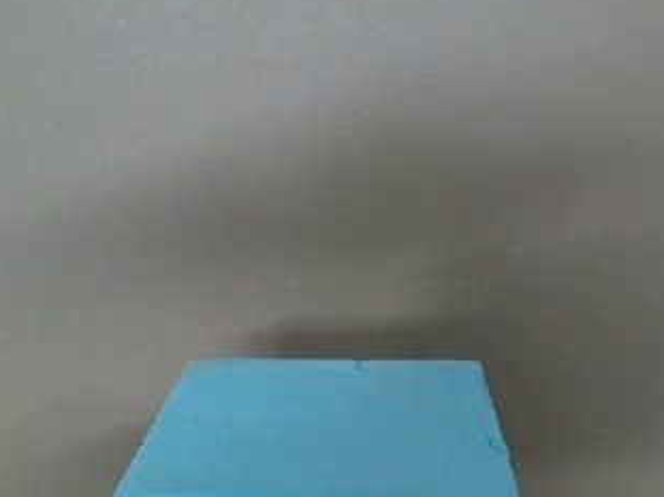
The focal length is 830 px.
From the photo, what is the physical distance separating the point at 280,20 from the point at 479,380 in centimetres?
10.0

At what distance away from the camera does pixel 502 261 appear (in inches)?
8.54

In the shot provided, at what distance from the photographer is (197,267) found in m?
0.22

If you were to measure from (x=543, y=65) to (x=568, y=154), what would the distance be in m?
0.02

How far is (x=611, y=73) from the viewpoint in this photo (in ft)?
0.67

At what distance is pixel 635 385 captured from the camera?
22.3cm

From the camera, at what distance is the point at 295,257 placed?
0.22 m

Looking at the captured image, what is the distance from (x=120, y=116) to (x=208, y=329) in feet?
0.20

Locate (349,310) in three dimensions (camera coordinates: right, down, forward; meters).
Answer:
(0.005, 0.016, 0.222)

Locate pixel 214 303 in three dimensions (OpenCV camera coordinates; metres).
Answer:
(-0.031, 0.015, 0.223)

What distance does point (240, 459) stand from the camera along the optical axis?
5.73 inches

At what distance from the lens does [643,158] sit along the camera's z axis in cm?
20.9

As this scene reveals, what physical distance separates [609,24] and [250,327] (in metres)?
0.12

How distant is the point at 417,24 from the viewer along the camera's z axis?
20.4 centimetres

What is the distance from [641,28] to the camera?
20.2 centimetres

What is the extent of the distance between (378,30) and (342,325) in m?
0.08

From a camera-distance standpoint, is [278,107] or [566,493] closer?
[278,107]

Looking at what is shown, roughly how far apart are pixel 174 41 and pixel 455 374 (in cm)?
10.7

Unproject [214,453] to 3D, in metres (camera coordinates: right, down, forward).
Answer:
(-0.021, 0.036, 0.148)
